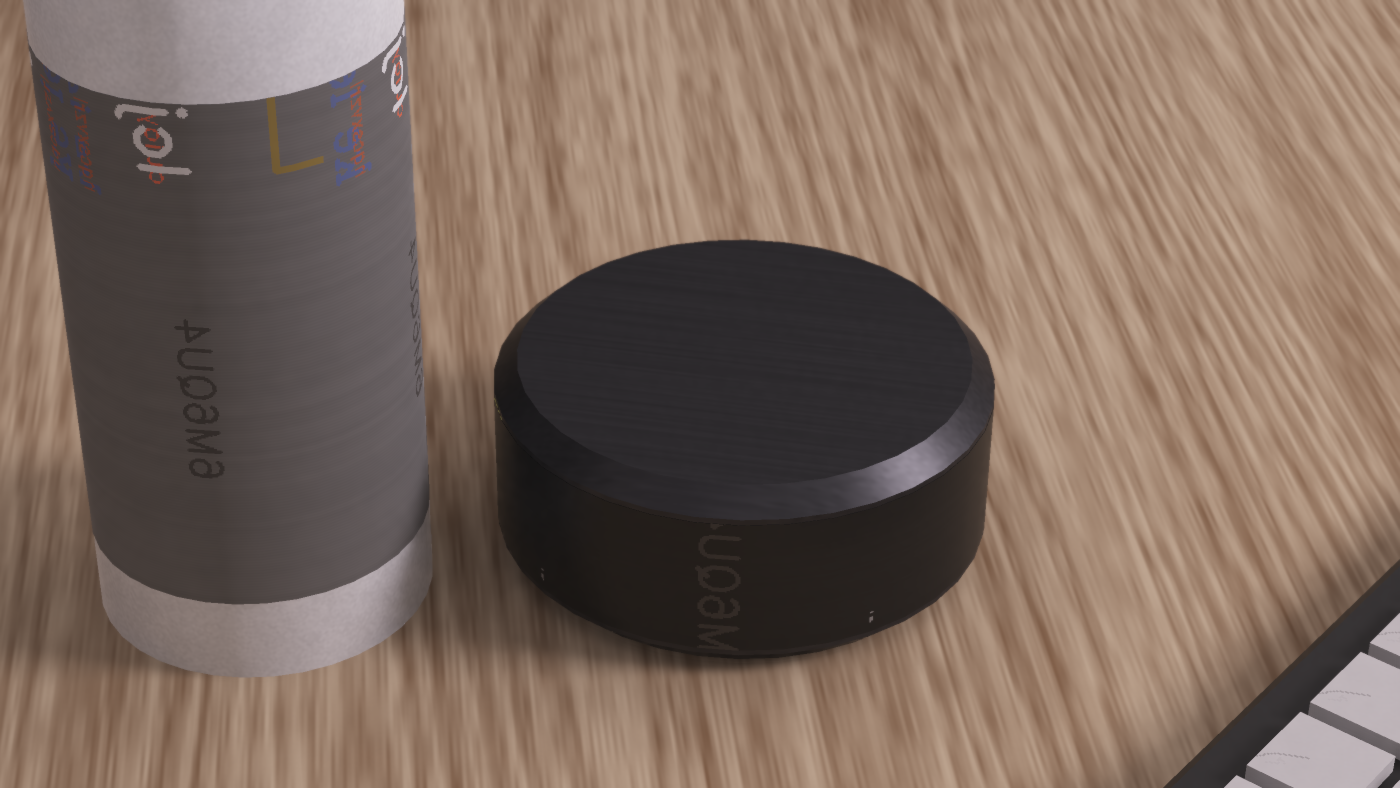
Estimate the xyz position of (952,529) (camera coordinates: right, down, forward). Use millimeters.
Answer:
(42, 22, 469)

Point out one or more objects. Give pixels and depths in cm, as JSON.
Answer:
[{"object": "can", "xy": [742, 447], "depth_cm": 45.6}]

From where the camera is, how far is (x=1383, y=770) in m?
0.420

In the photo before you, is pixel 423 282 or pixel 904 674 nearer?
pixel 904 674

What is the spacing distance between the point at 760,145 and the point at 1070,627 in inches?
6.92

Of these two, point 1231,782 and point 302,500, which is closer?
point 1231,782

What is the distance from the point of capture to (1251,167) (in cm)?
61.0

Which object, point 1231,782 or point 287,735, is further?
point 287,735

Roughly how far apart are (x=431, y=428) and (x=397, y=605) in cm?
6.0

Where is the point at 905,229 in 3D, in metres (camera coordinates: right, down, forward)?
(0.042, -0.034, 0.586)

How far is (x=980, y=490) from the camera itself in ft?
1.563

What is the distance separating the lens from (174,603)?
456 millimetres

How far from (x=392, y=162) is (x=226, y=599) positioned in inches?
3.04

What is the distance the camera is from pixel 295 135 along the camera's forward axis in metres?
0.411

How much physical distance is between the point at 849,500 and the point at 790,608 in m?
0.021

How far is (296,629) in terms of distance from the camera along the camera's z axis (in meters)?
0.458

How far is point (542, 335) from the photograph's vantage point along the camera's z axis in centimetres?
48.4

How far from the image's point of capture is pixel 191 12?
39.7 centimetres
